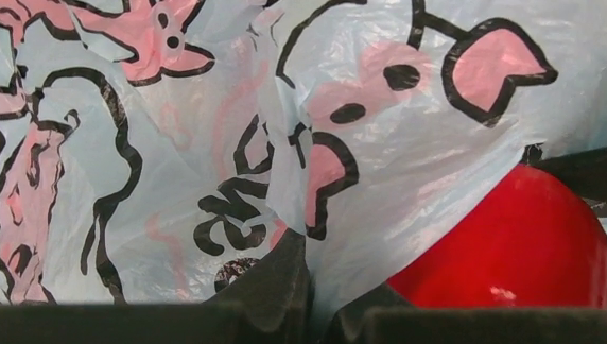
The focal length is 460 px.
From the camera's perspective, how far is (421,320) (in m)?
0.034

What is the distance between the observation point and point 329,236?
102 millimetres

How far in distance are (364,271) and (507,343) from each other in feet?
0.205

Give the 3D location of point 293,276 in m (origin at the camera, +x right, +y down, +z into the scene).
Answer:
(-0.002, 0.021, 0.093)

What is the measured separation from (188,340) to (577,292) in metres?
0.130

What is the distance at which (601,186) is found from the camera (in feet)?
0.463

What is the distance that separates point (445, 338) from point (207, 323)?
18 mm

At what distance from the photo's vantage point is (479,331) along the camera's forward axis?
33 mm

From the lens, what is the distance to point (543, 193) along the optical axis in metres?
0.134

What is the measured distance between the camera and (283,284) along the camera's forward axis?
8.9 cm

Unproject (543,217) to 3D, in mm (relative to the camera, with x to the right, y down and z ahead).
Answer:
(70, 13, 130)

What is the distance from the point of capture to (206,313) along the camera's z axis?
0.120 feet

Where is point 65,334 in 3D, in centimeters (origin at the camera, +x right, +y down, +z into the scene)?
(-1.7, 1.2, 3.4)

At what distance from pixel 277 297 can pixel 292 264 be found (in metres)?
0.019

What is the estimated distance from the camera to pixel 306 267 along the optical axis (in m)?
0.100

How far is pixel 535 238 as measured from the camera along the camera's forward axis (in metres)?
0.127
